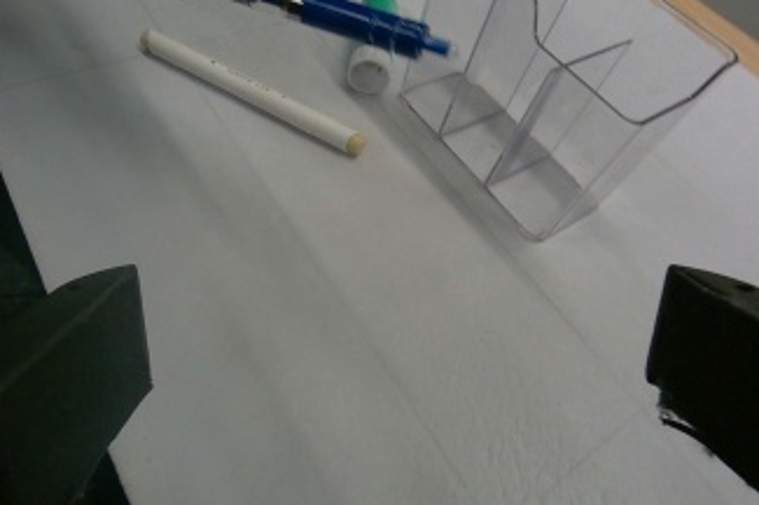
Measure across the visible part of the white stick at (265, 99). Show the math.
True span ≈ 14.4 cm
Edges: (144, 38), (363, 148)
Span in pixels = sqrt((363 - 144)^2 + (148 - 38)^2) = 245 px
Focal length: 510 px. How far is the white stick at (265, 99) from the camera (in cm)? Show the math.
Depth = focal length * true span / span in pixels = 510 * 14.4 / 245 = 30.0 cm
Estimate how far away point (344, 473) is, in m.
0.19
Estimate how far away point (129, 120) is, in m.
0.27
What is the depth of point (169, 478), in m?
0.18
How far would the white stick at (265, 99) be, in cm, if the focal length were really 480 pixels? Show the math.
Depth = focal length * true span / span in pixels = 480 * 14.4 / 245 = 28.2 cm
